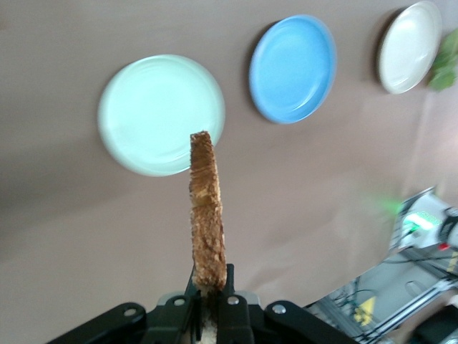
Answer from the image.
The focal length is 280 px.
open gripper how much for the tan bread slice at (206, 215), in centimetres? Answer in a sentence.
The tan bread slice at (206, 215) is approximately 1.4 centimetres in width.
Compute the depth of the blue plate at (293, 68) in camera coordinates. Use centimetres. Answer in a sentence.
The estimated depth of the blue plate at (293, 68) from the camera is 55.4 centimetres.
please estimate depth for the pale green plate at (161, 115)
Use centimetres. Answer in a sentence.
Looking through the camera, the pale green plate at (161, 115) is about 47.3 centimetres away.
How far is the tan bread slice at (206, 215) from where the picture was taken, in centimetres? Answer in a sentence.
The tan bread slice at (206, 215) lies at roughly 12.1 centimetres from the camera.
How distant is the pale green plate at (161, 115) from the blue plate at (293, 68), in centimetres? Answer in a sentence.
Measured point to point, the blue plate at (293, 68) and the pale green plate at (161, 115) are 28.1 centimetres apart.
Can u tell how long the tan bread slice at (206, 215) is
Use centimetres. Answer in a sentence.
At its longest, the tan bread slice at (206, 215) measures roughly 7.8 centimetres.
